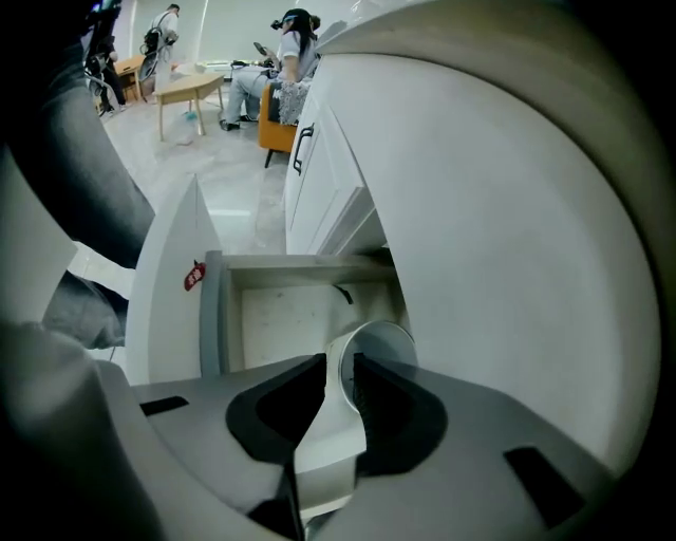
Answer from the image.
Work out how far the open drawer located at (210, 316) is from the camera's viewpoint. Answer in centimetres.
approx. 8.9 cm
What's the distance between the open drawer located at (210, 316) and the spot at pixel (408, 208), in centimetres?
approx. 14.0 cm
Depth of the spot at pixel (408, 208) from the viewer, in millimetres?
approx. 77 mm
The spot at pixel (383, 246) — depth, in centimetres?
approx. 18.5 cm
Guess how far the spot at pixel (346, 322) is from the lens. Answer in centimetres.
approx. 19.8 cm
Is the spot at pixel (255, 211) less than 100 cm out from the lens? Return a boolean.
true
